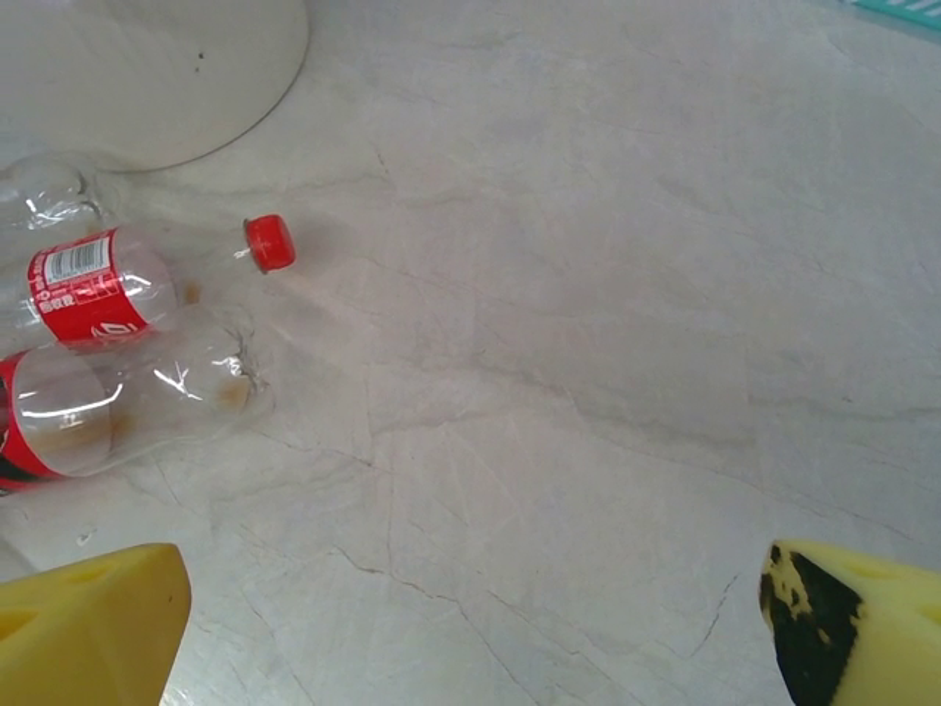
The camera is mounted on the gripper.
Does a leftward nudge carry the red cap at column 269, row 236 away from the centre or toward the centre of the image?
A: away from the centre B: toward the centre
A: away from the centre

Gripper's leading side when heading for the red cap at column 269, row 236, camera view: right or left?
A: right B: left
B: left

